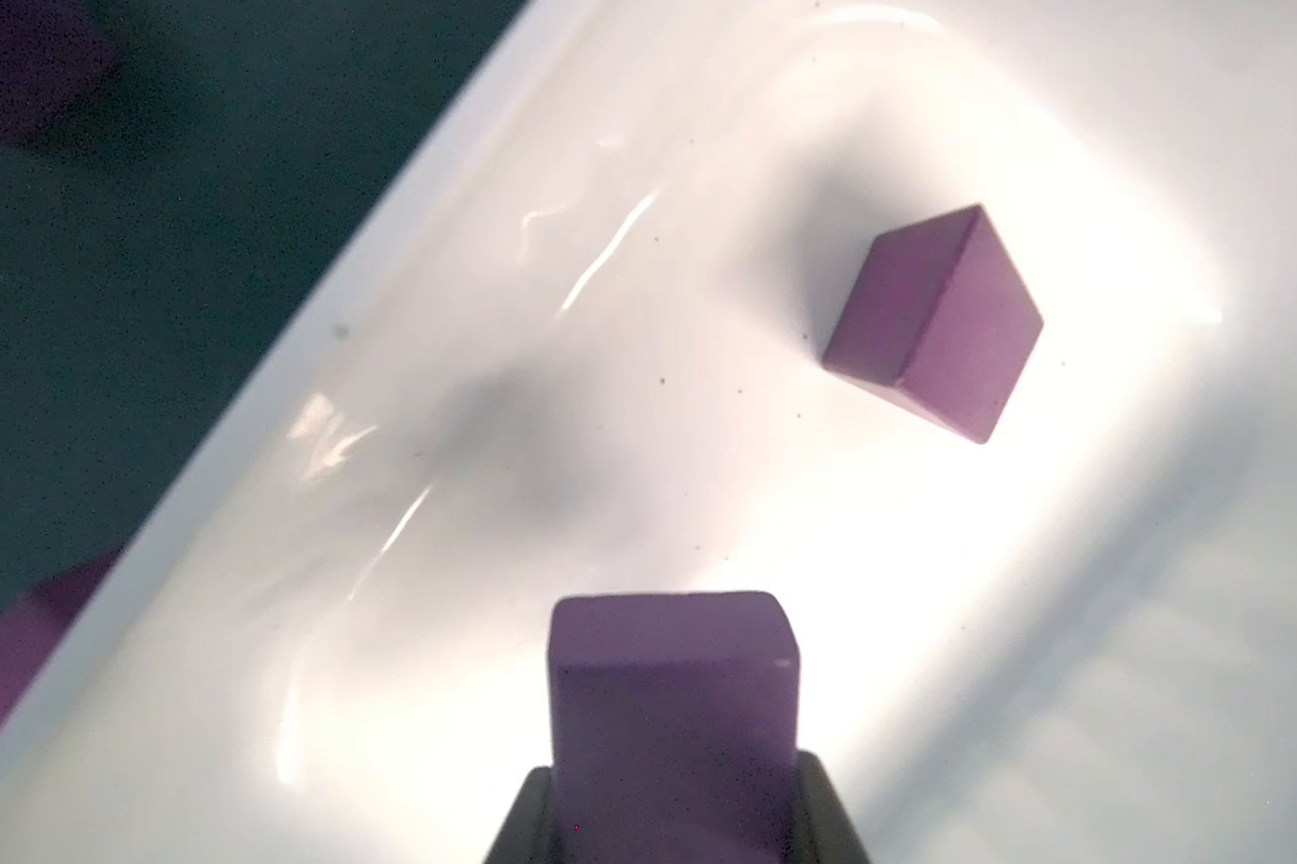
How far back from the lens is the small dark purple matte brick at <942, 320>?
a. 0.077 m
b. 0.033 m
c. 0.118 m
d. 0.050 m
c. 0.118 m
Before I do anything, I need to know how wide the small dark purple matte brick at <942, 320> is.
a. 0.034 m
b. 0.050 m
a. 0.034 m
Taking depth into account, what's the distance between the purple cube at <671, 672> and the small dark purple matte brick at <942, 320>?
a. 0.077 m
b. 0.118 m
a. 0.077 m
